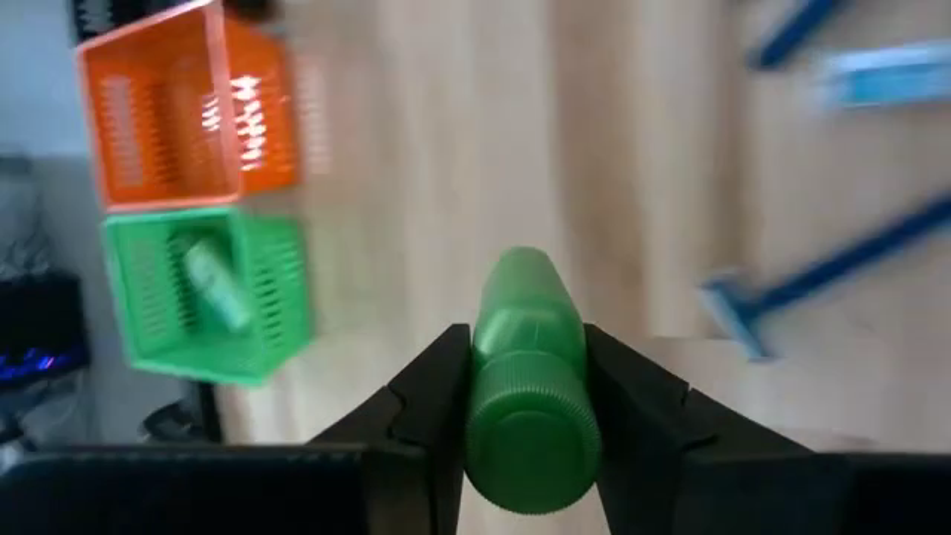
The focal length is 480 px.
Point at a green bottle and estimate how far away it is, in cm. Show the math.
Pixel: (532, 437)
Edge pixels: (474, 380), (584, 380)
Size in the image = 584 - 474 = 110 px
Physical size ≈ 1.8 cm
Distance from the camera = focal length × physical size / size in the image = 480 × 1.8 / 110 = 7.9 cm
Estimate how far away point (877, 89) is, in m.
0.17
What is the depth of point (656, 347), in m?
0.24
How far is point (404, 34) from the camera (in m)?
0.27
